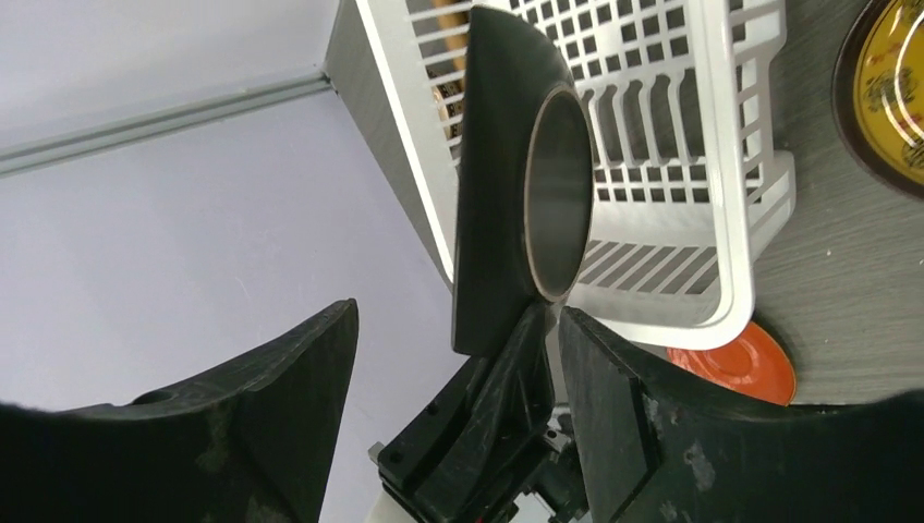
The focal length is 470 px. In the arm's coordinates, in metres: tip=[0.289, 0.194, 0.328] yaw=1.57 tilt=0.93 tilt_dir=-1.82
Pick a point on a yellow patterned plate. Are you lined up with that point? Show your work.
Yellow patterned plate: pixel (877, 92)
Spot straight below the gripper: (731, 166)
Error right in the picture ≈ 0.014 m
Error up in the picture ≈ 0.014 m
Picture right, in the arm's axes = (cos(yaw), sin(yaw)) = (cos(1.57), sin(1.57)) = (0.001, 1.000)
Picture up, in the arm's axes = (-sin(yaw), cos(yaw)) = (-1.000, 0.001)
Move = error right × picture right + error up × picture up = 0.014 × (0.001, 1.000) + 0.014 × (-1.000, 0.001) = (-0.014, 0.014) m
Target = tip + move = (0.289, 0.194) + (-0.014, 0.014) = (0.275, 0.208) m
Distance to move = √((-0.014)² + 0.014²) = 0.01980 m
Lined up (within 0.02 m)? 0.01980 < 0.02, so yes
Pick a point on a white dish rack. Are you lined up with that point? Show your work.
White dish rack: pixel (668, 59)
Spot straight below the gripper: (731, 166)
Error right in the picture ≈ -0.120 m
Error up in the picture ≈ 0.002 m
Picture right, in the arm's axes = (cos(yaw), sin(yaw)) = (cos(1.57), sin(1.57)) = (0.001, 1.000)
Picture up, in the arm's axes = (-sin(yaw), cos(yaw)) = (-1.000, 0.001)
Move = error right × picture right + error up × picture up = -0.120 × (0.001, 1.000) + 0.002 × (-1.000, 0.001) = (-0.002, -0.120) m
Target = tip + move = (0.289, 0.194) + (-0.002, -0.120) = (0.287, 0.074) m
Distance to move = √((-0.002)² + (-0.120)²) = 0.120 m
Lined up (within 0.02 m)? 0.120 ≥ 0.02, so no
